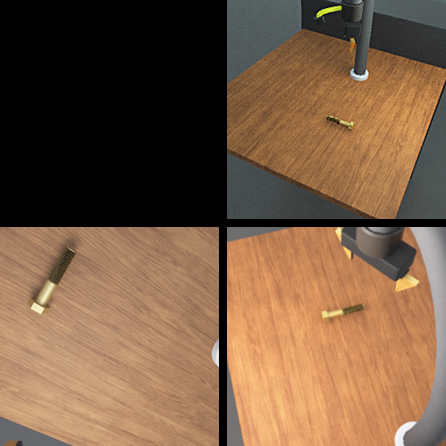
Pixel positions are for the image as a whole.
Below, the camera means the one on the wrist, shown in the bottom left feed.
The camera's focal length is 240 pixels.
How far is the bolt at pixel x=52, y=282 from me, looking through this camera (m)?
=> 0.374m
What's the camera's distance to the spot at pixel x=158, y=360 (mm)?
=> 482mm
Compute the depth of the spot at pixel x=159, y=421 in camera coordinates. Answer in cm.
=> 55.3cm
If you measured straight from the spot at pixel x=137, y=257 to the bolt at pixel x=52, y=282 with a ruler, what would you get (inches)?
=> 5.7in
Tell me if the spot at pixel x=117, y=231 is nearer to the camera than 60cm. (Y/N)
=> Y
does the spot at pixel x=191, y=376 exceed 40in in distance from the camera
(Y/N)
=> N
